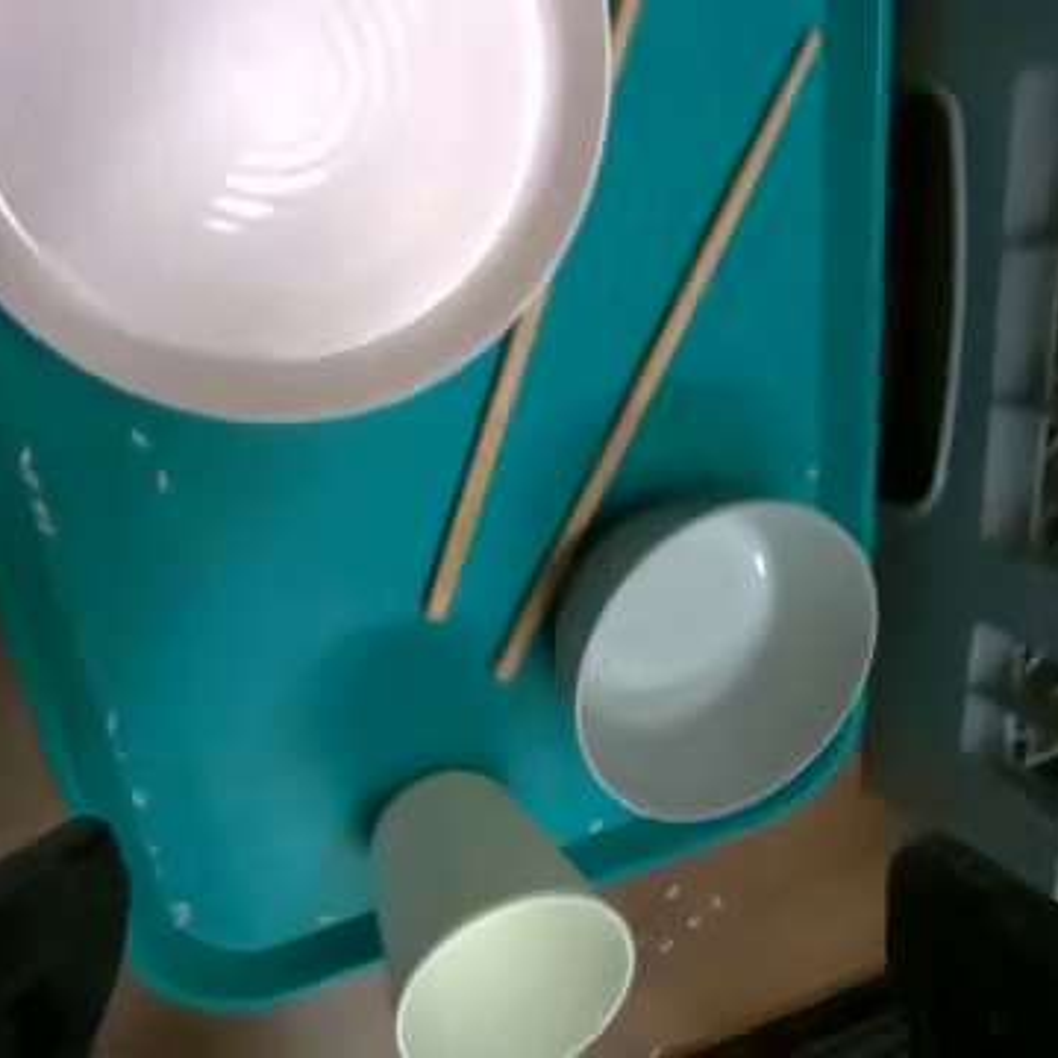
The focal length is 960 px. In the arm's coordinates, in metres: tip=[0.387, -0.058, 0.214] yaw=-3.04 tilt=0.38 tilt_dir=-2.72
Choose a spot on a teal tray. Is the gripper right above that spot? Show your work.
Teal tray: at (251, 692)
Going straight down, the gripper lands at: (256, 429)
Error right in the picture ≈ -0.006 m
Error up in the picture ≈ -0.093 m
Picture right, in the arm's axes = (cos(yaw), sin(yaw)) = (cos(-3.04), sin(-3.04)) = (-0.995, -0.101)
Picture up, in the arm's axes = (-sin(yaw), cos(yaw)) = (0.101, -0.995)
Move = error right · picture right + error up · picture up = -0.006 · (-0.995, -0.101) + (-0.093) · (0.101, -0.995) = (-0.003, 0.093) m
Target = tip + move = (0.387, -0.058) + (-0.003, 0.093) = (0.384, 0.035) m
Length of the move = √((-0.003)² + 0.093²) = 0.093 m
Lined up (within 0.02 m)? 0.093 ≥ 0.02, so no
